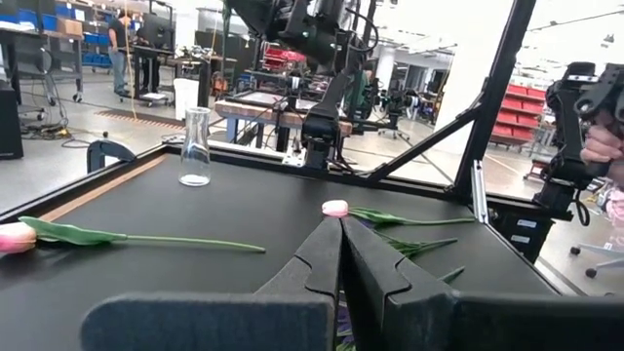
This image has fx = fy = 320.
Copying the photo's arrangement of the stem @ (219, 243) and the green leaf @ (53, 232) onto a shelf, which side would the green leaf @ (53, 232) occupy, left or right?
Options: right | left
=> left
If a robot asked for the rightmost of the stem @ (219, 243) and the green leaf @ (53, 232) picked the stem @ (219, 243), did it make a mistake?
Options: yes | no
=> no
